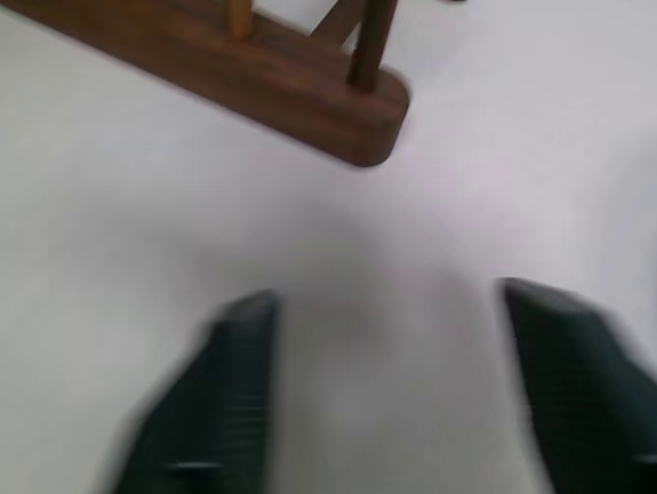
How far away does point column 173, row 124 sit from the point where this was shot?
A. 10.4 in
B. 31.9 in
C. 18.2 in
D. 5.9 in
D
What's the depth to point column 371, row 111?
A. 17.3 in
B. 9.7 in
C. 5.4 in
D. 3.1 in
C
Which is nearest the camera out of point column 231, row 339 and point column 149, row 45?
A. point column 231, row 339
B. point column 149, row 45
A
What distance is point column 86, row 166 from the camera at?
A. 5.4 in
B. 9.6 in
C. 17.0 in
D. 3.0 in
A
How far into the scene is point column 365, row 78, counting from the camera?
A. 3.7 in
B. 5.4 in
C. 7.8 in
B
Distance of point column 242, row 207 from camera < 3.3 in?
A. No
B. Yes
A
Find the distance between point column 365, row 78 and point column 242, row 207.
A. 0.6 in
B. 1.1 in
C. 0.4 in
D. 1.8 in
D
